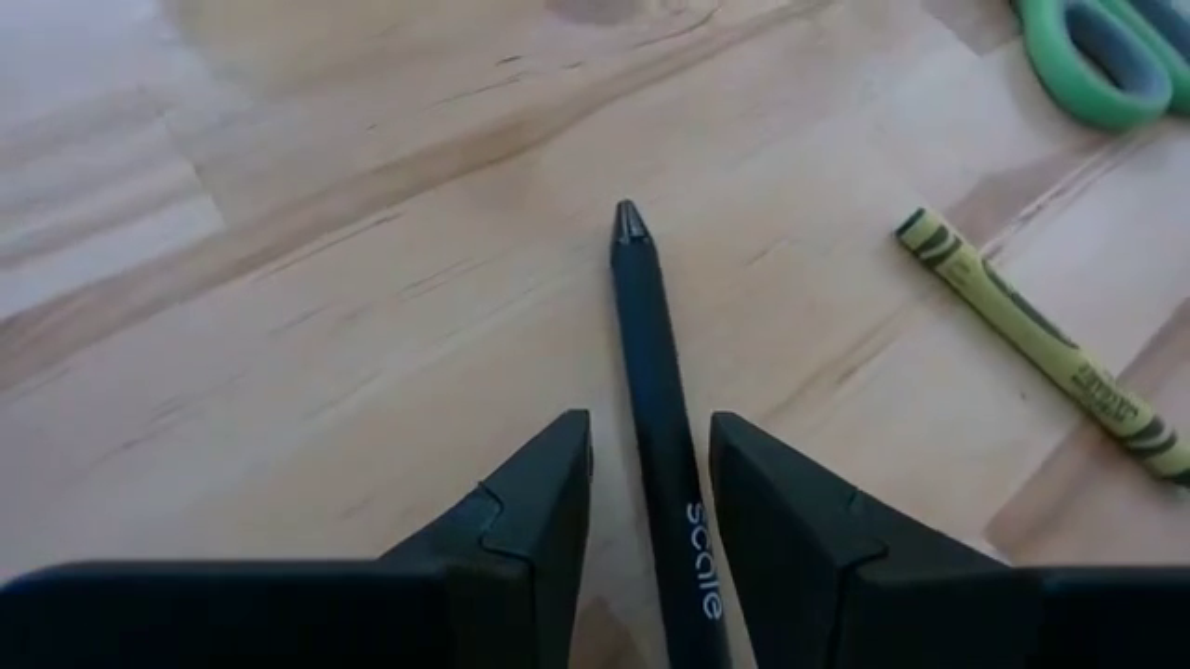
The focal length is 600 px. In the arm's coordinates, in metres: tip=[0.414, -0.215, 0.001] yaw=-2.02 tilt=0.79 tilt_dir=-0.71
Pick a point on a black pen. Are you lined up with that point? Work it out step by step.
Black pen: at (661, 446)
Where the gripper would land if lowered vertically: (653, 445)
Offset right in the picture ≈ 0.001 m
Offset up in the picture ≈ 0.000 m
Picture right, in the arm's axes = (cos(yaw), sin(yaw)) = (cos(-2.02), sin(-2.02)) = (-0.434, -0.901)
Picture up, in the arm's axes = (-sin(yaw), cos(yaw)) = (0.901, -0.434)
Move = offset right × picture right + offset up × picture up = 0.001 × (-0.434, -0.901) + 0.000 × (0.901, -0.434) = (0.000, -0.001) m
Target = tip + move = (0.414, -0.215) + (0.000, -0.001) = (0.414, -0.216) m
Distance to move = √(0.000² + (-0.001)²) = 0.001 m
Lined up (within 0.02 m)? 0.001 < 0.02, so yes
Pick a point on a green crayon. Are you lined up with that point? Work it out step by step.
Green crayon: at (1032, 344)
Where the gripper would land if lowered vertically: (653, 445)
Offset right in the picture ≈ 0.094 m
Offset up in the picture ≈ 0.029 m
Picture right, in the arm's axes = (cos(yaw), sin(yaw)) = (cos(-2.02), sin(-2.02)) = (-0.434, -0.901)
Picture up, in the arm's axes = (-sin(yaw), cos(yaw)) = (0.901, -0.434)
Move = offset right × picture right + offset up × picture up = 0.094 × (-0.434, -0.901) + 0.029 × (0.901, -0.434) = (-0.015, -0.097) m
Target = tip + move = (0.414, -0.215) + (-0.015, -0.097) = (0.399, -0.312) m
Distance to move = √((-0.015)² + (-0.097)²) = 0.098 m
Lined up (within 0.02 m)? 0.098 ≥ 0.02, so no
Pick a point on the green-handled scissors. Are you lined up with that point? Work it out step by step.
Green-handled scissors: at (1097, 54)
Where the gripper would land if lowered vertically: (653, 445)
Offset right in the picture ≈ 0.157 m
Offset up in the picture ≈ 0.137 m
Picture right, in the arm's axes = (cos(yaw), sin(yaw)) = (cos(-2.02), sin(-2.02)) = (-0.434, -0.901)
Picture up, in the arm's axes = (-sin(yaw), cos(yaw)) = (0.901, -0.434)
Move = offset right × picture right + offset up × picture up = 0.157 × (-0.434, -0.901) + 0.137 × (0.901, -0.434) = (0.055, -0.201) m
Target = tip + move = (0.414, -0.215) + (0.055, -0.201) = (0.469, -0.416) m
Distance to move = √(0.055² + (-0.201)²) = 0.208 m
Lined up (within 0.02 m)? 0.208 ≥ 0.02, so no
